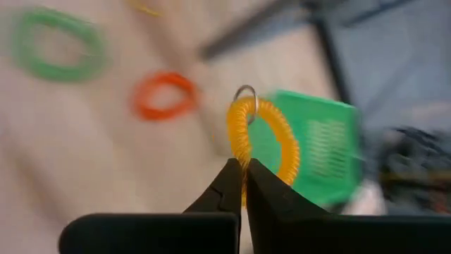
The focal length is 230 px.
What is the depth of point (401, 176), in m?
2.189
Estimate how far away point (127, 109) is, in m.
0.186
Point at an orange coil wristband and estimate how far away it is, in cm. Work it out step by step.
Location: (168, 78)
Opposite edges: (134, 101), (194, 91)
Size in pixels = sqrt((194 - 134)**2 + (101 - 91)**2) = 61 px
Real size ~ 5.7 cm
Distance from the camera = focal length * real size / size in pixels = 230 * 5.7 / 61 = 21.5 cm
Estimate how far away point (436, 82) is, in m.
2.834
